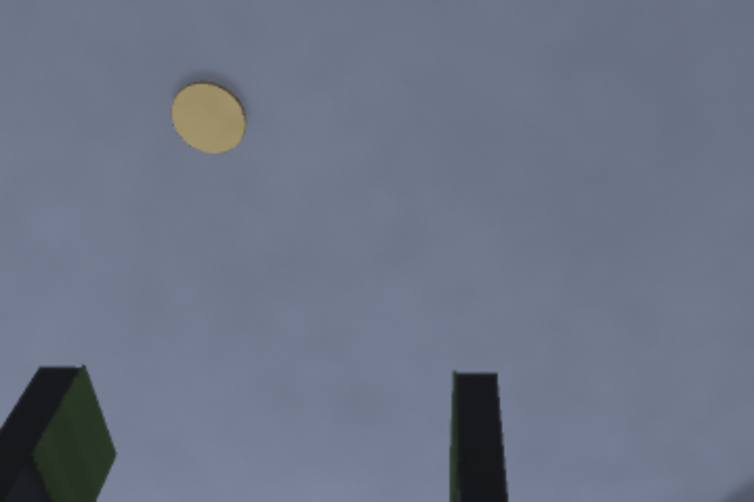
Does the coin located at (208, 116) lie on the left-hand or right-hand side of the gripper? left
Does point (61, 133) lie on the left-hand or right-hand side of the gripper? left
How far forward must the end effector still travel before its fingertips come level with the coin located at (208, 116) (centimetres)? 10.7 centimetres
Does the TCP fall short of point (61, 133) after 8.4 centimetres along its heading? yes
